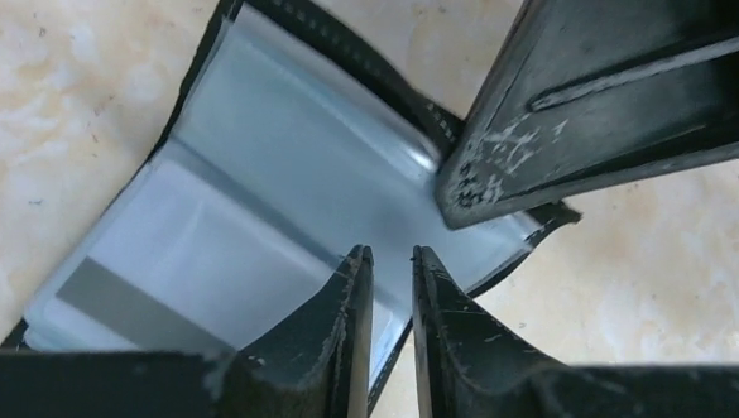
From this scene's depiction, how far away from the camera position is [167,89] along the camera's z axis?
0.592 ft

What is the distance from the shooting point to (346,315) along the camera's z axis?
0.319 ft

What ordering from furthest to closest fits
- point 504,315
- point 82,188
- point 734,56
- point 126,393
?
point 504,315 → point 82,188 → point 734,56 → point 126,393

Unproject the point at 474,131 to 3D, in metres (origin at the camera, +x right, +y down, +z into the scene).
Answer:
(0.025, -0.019, 0.130)

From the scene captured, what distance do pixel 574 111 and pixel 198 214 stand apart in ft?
0.350

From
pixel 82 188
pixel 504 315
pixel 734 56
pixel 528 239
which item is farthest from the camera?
pixel 504 315

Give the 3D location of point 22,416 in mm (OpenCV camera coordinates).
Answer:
(-20, 12, 32)

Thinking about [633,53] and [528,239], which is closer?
[633,53]

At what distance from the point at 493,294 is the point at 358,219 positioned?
0.081 metres

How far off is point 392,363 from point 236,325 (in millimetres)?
55

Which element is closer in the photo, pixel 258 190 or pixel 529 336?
pixel 258 190

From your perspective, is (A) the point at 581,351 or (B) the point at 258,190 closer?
(B) the point at 258,190

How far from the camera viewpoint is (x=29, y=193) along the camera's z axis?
0.161 meters

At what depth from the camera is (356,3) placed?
0.211 meters

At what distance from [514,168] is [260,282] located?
0.081m

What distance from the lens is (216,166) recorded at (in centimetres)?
15.6

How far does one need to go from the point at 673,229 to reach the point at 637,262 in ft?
0.098

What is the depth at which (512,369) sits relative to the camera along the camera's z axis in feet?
0.233

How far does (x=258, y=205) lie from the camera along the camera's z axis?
160mm

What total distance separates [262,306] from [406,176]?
0.198 feet

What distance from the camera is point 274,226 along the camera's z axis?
162 mm

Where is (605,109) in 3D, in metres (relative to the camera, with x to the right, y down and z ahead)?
(0.056, -0.023, 0.125)

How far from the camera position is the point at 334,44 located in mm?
130
